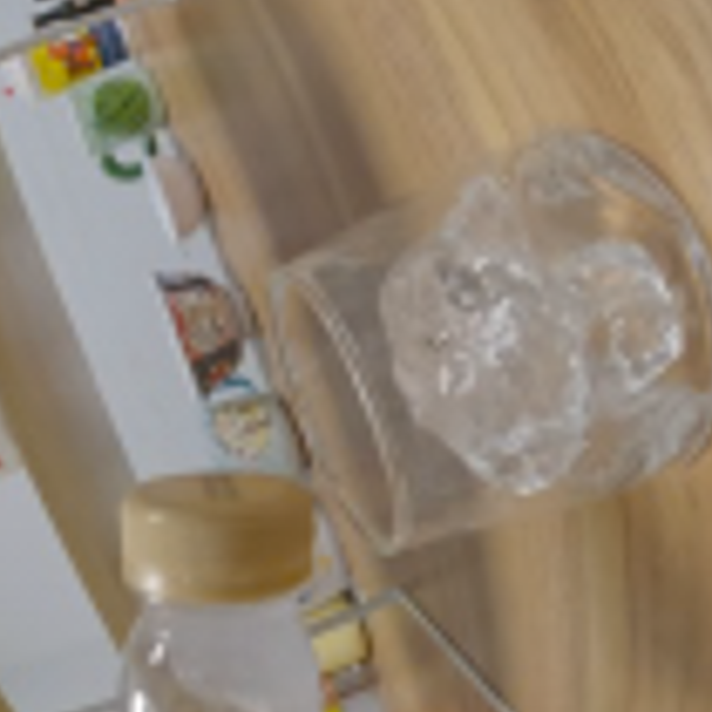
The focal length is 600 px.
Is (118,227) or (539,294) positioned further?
(118,227)

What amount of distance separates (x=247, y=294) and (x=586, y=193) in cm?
50.6

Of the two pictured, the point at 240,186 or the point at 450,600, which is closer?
the point at 450,600

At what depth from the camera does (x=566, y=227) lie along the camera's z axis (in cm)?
10.7

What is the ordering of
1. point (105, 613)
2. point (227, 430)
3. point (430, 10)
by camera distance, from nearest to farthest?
1. point (430, 10)
2. point (105, 613)
3. point (227, 430)

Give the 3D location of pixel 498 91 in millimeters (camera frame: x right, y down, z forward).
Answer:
(42, -71, 145)

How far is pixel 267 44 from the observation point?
0.874 feet

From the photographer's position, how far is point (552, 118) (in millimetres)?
132

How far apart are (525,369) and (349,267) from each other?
35 millimetres

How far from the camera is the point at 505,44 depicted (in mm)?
132

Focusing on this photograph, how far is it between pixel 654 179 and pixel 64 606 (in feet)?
7.510

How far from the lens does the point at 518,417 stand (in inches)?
3.96

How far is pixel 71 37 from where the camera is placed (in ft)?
1.742

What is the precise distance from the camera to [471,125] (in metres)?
0.163

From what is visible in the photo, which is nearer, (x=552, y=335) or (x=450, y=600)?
(x=552, y=335)

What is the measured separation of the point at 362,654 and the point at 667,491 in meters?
0.606

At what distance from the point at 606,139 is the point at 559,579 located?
0.157 m

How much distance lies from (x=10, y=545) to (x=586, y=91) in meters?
2.222

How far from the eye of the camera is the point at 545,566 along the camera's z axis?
212mm

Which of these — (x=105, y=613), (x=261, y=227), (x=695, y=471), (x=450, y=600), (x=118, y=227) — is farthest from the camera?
(x=118, y=227)

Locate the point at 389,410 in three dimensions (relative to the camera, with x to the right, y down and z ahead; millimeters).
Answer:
(6, 9, 97)

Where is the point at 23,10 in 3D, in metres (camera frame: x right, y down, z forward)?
(-1.105, -1.381, 1.688)

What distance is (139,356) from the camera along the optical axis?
191.0 cm
